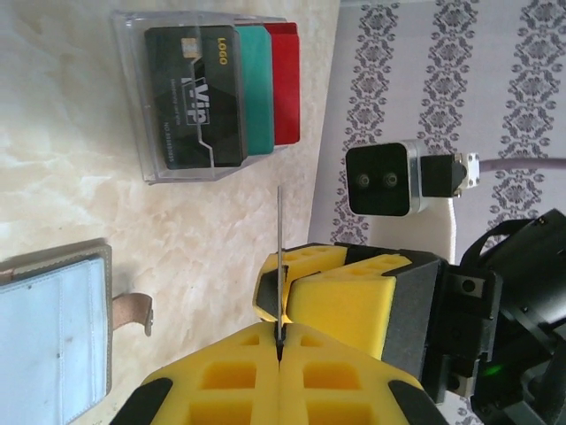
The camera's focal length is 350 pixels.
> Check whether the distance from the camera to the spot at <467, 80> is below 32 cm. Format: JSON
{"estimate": false}
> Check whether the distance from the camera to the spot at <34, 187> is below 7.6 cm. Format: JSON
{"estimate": false}
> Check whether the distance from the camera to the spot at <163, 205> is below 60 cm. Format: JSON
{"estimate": true}
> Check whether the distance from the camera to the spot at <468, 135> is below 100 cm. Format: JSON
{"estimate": true}
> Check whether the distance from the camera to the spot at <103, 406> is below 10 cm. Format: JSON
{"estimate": false}
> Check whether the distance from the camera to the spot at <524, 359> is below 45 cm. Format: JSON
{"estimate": true}
